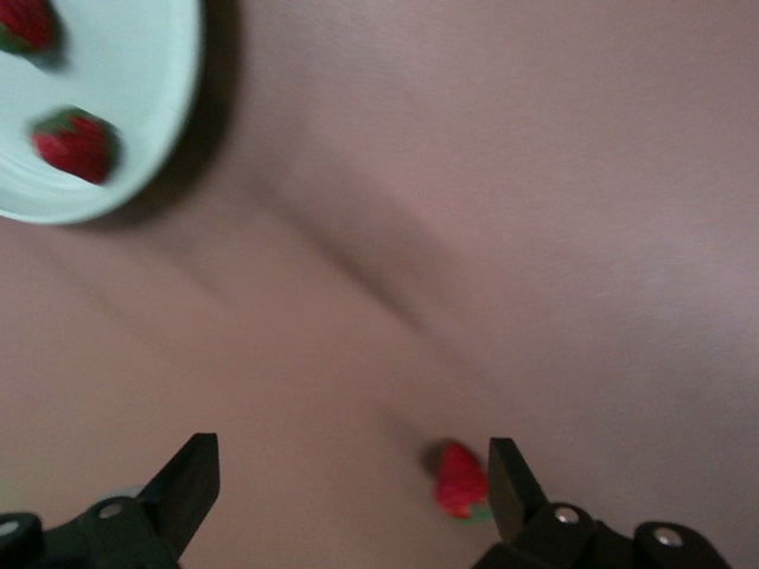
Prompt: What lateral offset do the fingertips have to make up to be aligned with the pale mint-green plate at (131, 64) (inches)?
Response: 4.5 inches left

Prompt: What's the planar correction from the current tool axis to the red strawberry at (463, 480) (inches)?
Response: 2.0 inches right, then 1.7 inches down

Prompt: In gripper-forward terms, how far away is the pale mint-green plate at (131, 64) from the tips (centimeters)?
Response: 7.5 centimeters

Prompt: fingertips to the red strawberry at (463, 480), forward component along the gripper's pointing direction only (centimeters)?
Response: 7.1 centimeters

